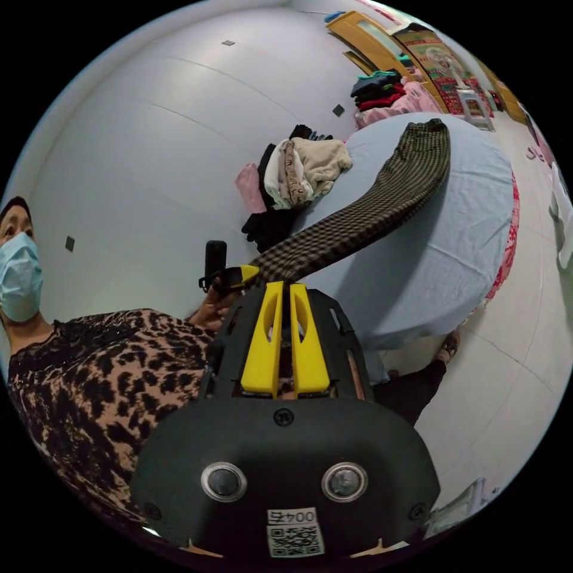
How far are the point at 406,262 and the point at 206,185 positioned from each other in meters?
1.64

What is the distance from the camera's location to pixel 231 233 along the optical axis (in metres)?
1.53

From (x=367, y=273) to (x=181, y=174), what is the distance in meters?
1.69

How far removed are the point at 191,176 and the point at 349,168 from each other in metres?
1.33

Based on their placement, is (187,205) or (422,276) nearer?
(422,276)

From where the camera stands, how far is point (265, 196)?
41.30 inches

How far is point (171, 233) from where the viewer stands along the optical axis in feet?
4.16

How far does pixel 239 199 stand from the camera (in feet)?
4.71

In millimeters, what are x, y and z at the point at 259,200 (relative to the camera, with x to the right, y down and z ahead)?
(-186, -649, 1066)

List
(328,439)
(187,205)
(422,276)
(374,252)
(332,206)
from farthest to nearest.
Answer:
(187,205), (332,206), (374,252), (422,276), (328,439)

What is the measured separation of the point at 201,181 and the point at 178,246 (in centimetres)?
64.9

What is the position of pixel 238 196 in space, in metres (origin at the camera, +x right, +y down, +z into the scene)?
(-0.460, -0.925, 1.414)

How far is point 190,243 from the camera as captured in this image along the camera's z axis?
1.38 m

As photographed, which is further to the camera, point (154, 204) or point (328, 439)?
point (154, 204)

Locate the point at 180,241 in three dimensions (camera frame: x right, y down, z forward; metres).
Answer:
(-0.988, -0.481, 1.333)

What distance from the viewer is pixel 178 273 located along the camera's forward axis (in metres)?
1.41

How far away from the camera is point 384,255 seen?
55.1cm

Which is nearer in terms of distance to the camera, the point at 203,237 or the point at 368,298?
the point at 368,298

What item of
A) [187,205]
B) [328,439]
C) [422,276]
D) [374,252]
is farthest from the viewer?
[187,205]

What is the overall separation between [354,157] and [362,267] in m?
0.94

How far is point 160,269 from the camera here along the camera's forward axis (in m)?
1.31

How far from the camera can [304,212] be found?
1.17m

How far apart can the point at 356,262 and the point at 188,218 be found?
1.47m
